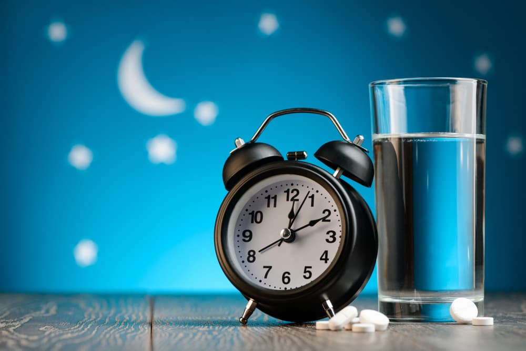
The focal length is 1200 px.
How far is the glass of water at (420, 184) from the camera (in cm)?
66.5
